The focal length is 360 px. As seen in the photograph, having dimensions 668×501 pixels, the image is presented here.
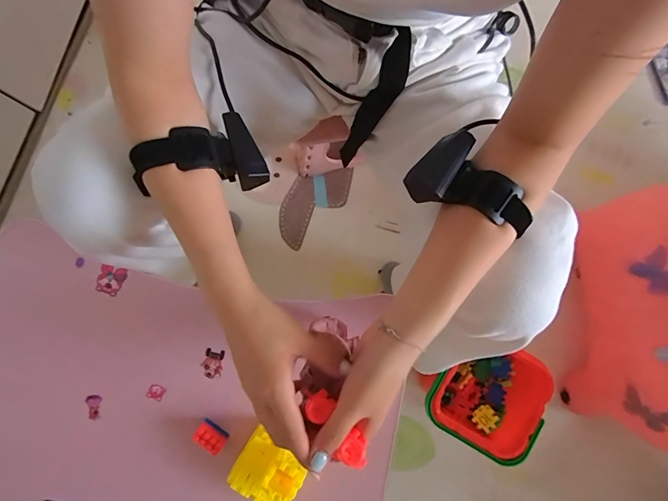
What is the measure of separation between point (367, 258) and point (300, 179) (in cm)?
22.7

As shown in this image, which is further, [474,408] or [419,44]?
[474,408]

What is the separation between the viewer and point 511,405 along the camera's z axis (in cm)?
63.9

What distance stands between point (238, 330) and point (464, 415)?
0.557m

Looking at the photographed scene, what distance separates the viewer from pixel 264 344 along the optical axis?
28.6 centimetres

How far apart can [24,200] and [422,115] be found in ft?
2.562

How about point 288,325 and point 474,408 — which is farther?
point 474,408

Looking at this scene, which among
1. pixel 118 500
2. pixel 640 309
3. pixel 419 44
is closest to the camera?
pixel 419 44

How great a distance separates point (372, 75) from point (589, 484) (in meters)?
0.923

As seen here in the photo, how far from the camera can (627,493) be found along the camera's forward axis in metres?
0.755

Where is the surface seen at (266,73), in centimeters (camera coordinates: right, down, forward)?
(-8.1, -21.3, 42.5)

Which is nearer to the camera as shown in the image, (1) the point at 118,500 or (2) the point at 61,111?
(1) the point at 118,500

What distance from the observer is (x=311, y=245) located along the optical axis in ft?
2.536

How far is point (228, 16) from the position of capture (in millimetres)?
406

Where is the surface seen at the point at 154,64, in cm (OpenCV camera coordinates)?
(-13.4, -13.9, 26.2)

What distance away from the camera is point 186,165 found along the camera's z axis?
29.1 cm

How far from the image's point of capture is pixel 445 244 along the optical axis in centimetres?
30.4

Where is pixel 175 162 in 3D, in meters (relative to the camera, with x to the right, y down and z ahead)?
(-0.129, -0.072, 0.287)

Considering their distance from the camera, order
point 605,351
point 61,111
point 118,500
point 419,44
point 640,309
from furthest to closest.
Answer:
1. point 61,111
2. point 605,351
3. point 640,309
4. point 118,500
5. point 419,44

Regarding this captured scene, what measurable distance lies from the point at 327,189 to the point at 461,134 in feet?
1.556

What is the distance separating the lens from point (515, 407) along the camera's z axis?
0.630 meters

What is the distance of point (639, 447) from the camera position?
753 mm

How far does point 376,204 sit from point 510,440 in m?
0.484
